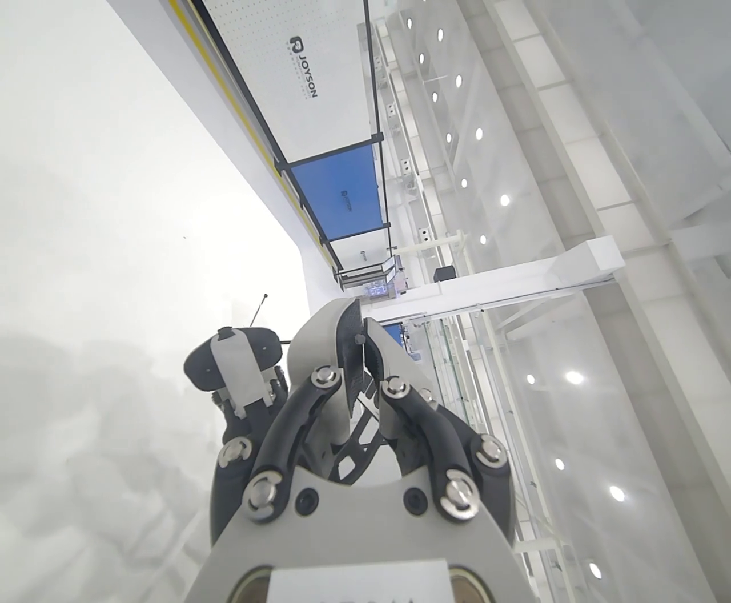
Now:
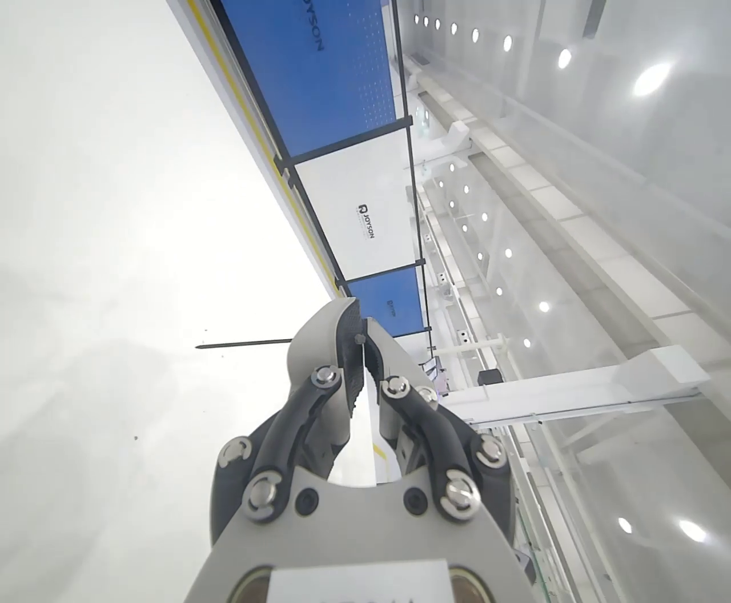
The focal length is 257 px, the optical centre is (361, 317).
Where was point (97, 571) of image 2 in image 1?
out of view
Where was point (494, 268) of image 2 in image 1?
[462, 154]
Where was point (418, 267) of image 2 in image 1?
[375, 146]
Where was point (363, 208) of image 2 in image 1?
[297, 43]
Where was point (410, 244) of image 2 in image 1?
[366, 114]
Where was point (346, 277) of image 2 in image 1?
[288, 159]
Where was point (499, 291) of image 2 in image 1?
[464, 183]
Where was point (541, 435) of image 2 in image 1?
[481, 321]
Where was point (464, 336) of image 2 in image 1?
[425, 234]
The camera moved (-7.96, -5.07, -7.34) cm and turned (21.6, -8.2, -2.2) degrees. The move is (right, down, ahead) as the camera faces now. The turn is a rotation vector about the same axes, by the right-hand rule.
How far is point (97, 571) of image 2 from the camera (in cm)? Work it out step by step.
Same point in image 1: out of view, so can't triangulate
Estimated depth: about 11.9 cm
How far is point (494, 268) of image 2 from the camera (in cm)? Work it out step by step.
Same point in image 1: (462, 154)
Lens distortion: small
Corrected for the turn = (462, 154) rotated by (-21.6, 8.2, 2.2) degrees = (493, 266)
Parallax in y = 266 - 268 = -2 px, too small to triangulate
Estimated depth: about 508.3 cm
